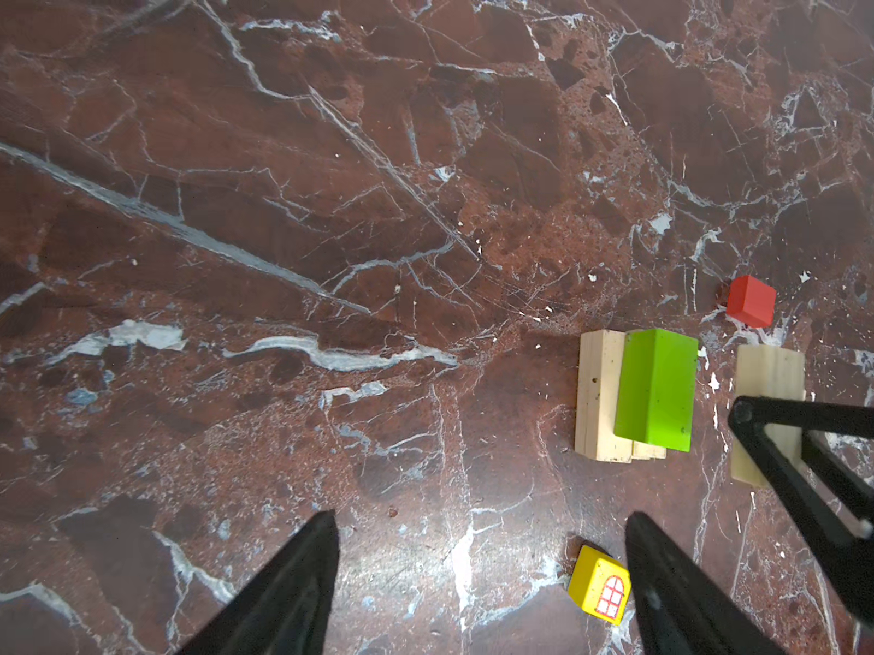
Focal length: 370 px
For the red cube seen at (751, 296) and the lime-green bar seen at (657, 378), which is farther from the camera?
The more distant is the red cube.

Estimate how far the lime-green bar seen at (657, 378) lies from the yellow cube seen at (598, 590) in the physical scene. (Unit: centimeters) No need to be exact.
Approximately 13 cm.

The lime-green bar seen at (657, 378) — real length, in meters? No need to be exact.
Looks like 0.06 m.

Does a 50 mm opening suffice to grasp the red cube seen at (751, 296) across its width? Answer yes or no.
Yes

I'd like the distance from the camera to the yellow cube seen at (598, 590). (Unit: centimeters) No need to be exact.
About 22 cm.

